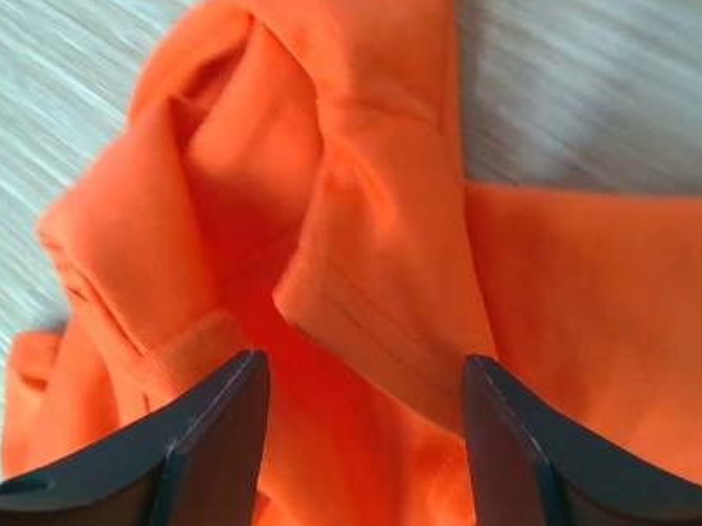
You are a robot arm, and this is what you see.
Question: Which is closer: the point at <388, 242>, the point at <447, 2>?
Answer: The point at <388, 242>

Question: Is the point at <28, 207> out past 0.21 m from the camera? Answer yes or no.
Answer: Yes

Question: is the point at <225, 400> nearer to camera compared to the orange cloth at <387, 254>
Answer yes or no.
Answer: Yes

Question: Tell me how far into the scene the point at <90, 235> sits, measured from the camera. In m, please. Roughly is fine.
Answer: 0.17 m

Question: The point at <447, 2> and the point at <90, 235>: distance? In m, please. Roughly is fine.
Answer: 0.11 m

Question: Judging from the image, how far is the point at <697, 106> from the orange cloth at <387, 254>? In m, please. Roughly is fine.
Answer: 0.08 m

